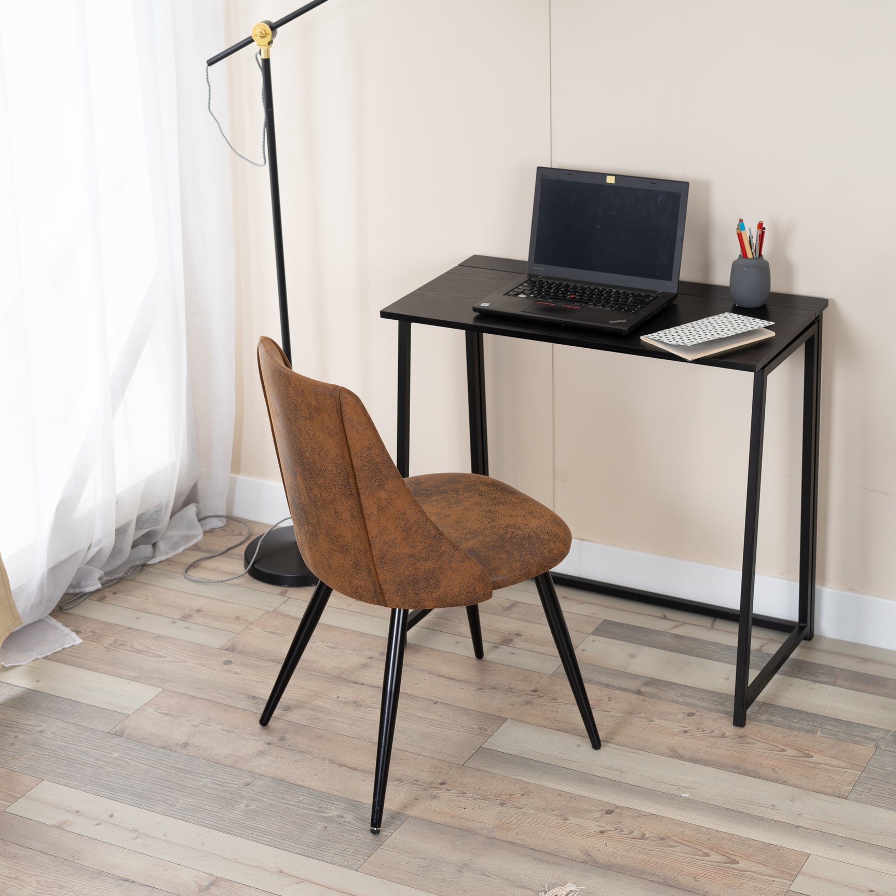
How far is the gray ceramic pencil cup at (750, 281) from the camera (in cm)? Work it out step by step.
Opposite edges: (747, 257), (747, 308)
Real size parallel to the image plane ≈ 9.6 cm
Size in the image = 308 - 257 = 51 px
Focal length ≈ 1170 px
Depth = focal length · real size / size in the image = 1170 · 9.6 / 51 = 220.2 cm
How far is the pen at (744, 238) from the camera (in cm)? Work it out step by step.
Opposite edges: (740, 218), (750, 258)
Real size parallel to the image plane ≈ 7.9 cm
Size in the image = √((750 - 740)² + (258 - 218)²) = 41 px
Depth = focal length · real size / size in the image = 1170 · 7.9 / 41 = 225.4 cm
